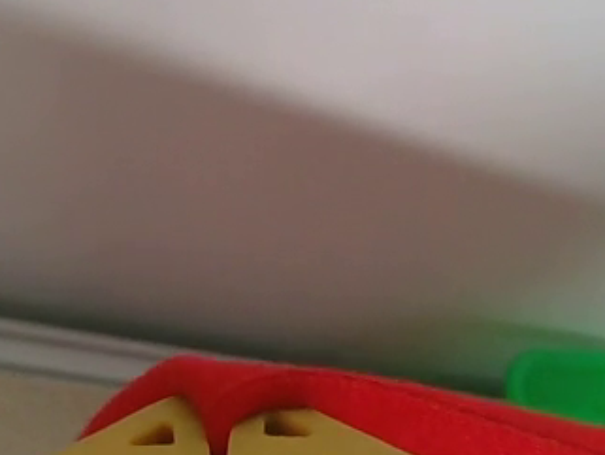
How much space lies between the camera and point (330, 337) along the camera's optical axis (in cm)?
78.6

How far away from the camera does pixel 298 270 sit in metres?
0.689

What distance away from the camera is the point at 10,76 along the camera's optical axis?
0.476 m

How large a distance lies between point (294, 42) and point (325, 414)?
0.424 meters

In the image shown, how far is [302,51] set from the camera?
494 millimetres

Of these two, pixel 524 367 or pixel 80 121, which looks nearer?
pixel 80 121

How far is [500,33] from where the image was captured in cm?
50.4

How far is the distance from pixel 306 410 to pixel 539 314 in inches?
29.79

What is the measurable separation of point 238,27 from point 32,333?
0.320 metres

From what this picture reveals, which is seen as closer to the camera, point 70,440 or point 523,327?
point 70,440

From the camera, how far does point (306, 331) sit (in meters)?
0.771

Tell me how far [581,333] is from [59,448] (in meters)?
0.565

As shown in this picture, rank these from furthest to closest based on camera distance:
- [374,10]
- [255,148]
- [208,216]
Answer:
[208,216] → [255,148] → [374,10]

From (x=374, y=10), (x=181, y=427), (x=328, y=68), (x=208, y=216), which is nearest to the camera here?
(x=181, y=427)

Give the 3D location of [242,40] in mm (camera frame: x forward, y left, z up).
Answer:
(480, 40, 124)

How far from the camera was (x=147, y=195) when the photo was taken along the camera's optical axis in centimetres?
58.5

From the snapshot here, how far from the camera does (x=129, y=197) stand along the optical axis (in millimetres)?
583

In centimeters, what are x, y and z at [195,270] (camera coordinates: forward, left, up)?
(67.0, 9.9, -3.9)

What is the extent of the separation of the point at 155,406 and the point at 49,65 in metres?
0.435

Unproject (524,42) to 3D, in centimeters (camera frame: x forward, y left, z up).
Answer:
(51.3, -15.1, 12.7)

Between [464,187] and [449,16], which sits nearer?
[449,16]

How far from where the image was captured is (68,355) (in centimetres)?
61.3

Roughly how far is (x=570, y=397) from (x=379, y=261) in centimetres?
28.8
